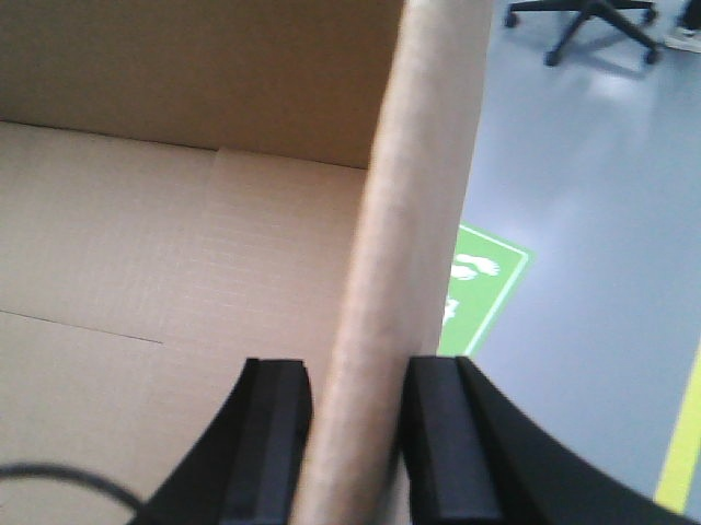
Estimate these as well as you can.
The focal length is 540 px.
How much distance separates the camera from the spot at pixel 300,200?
321 millimetres.
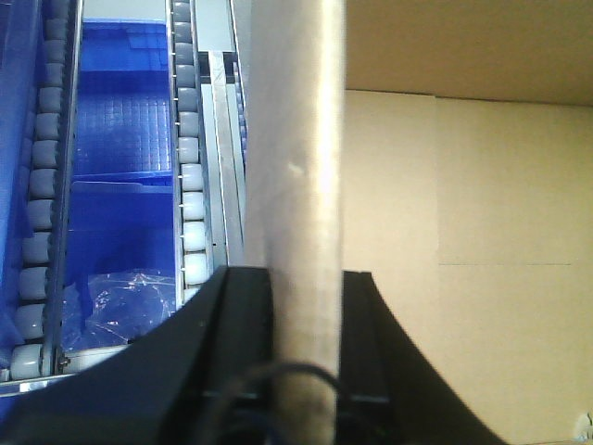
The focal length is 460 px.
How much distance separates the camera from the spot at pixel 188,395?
69 millimetres.
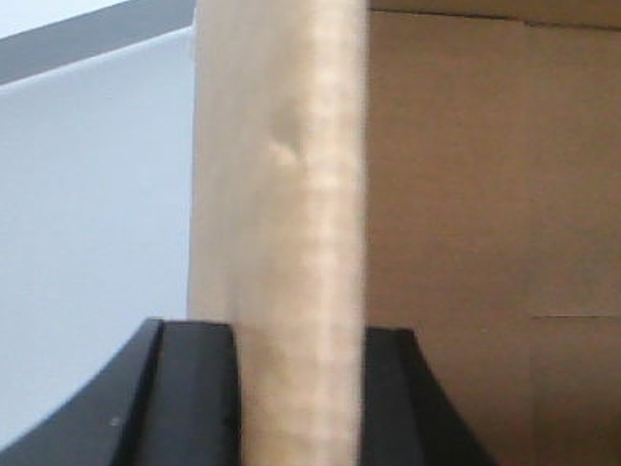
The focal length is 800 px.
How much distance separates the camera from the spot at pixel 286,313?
87 millimetres.
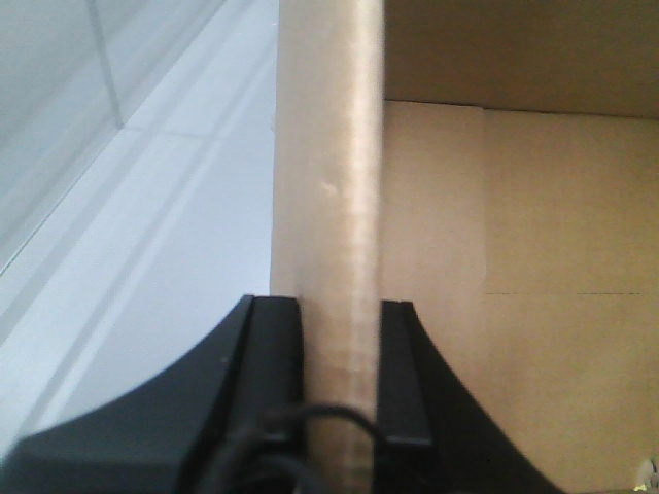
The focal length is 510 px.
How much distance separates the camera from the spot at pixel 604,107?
342 millimetres.
